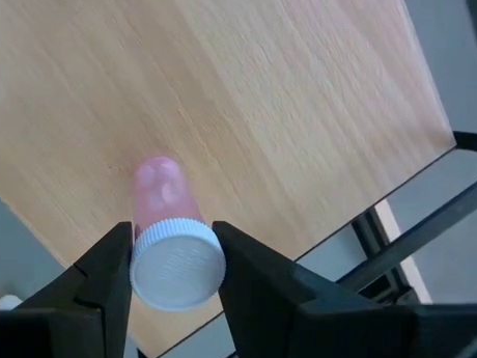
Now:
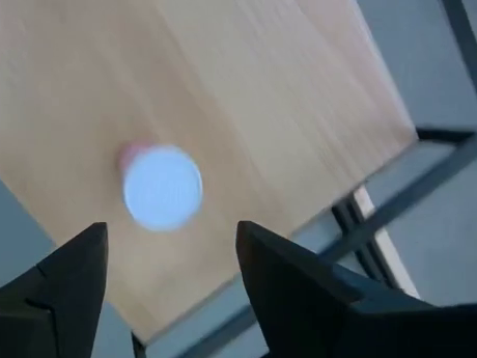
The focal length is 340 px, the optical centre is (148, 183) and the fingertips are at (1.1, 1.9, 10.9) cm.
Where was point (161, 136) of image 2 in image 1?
[171, 147]
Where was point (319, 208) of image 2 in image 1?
[343, 222]
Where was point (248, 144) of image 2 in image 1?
[269, 151]
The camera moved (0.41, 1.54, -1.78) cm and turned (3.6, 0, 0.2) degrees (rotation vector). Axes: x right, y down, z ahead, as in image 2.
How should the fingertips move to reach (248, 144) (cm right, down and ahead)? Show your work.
Same point in image 1: (269, 151)
Lens distortion: small
Without the rotation = (269, 151) rotated by (-3.6, 0, -0.2) degrees = (268, 172)
Parallax in y = 172 - 144 = 28 px
Pixels from centre = 172 - 183 = -11 px
Depth = (focal length * move down - pixels from centre * move ahead) / parallax = (340 * 1.54 - (-11) * (-1.78)) / 28 = (523.6 - 19.58) / 28 = 504.02 / 28 = 18.0 cm
Right of the camera = (x - centre x) * depth / focal length = (248 - 148) * 18.0 / 340 = 5.3 cm
Down from the camera = (y - centre y) * depth / focal length = (144 - 183) * 18.0 / 340 = -2.1 cm
From the fingertips = (right, down, depth) - fingertips = (5.3, -2.1, 18.0) - (1.1, 1.9, 10.9) = (4.2, -4.0, 7.1) cm
Would the fingertips close on that exact spot? no
